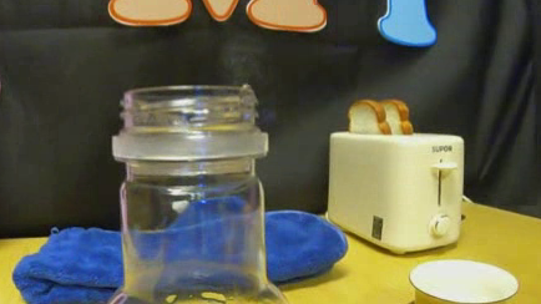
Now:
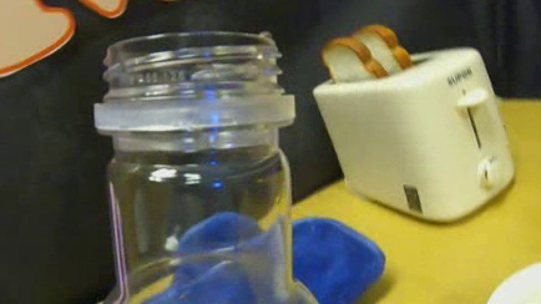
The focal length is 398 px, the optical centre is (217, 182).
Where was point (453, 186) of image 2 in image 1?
[410, 225]
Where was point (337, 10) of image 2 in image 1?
[373, 82]
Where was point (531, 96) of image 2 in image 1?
[500, 206]
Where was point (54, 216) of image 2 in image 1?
[97, 147]
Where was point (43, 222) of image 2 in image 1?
[85, 148]
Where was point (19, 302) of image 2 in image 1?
[34, 204]
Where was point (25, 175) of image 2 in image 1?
[93, 106]
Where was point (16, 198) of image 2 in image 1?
[76, 121]
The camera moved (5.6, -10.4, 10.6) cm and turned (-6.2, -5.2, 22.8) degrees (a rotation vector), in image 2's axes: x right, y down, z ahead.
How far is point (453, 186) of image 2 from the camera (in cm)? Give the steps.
Same point in image 1: (410, 225)
Lens distortion: too large to triangulate
Depth by eye ≈ 32.8 cm
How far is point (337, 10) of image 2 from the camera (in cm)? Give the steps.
Same point in image 1: (373, 82)
Lens distortion: too large to triangulate
Depth by eye ≈ 51.6 cm
